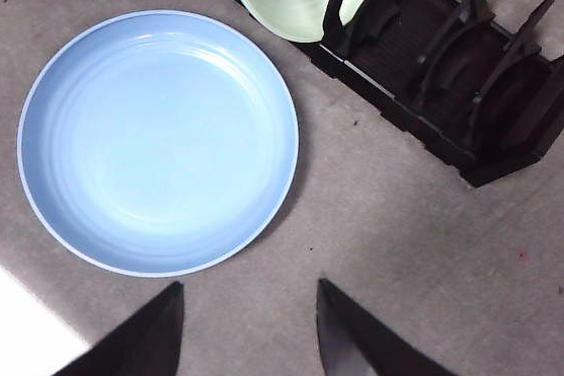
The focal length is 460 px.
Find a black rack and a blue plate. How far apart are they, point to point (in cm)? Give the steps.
Black rack: at (459, 81), depth ≈ 36.4 cm
Blue plate: at (157, 137), depth ≈ 35.3 cm
Offset in the image plane ≈ 24.2 cm
Depth offset = 36.4 - 35.3 = 1.1 cm
Straight-line distance = √(offset in the image plane² + depth offset²) = √(24.2² + 1.1²) = 24.2 cm
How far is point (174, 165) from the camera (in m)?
0.349
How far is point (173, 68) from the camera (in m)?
0.363
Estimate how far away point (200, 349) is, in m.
0.324
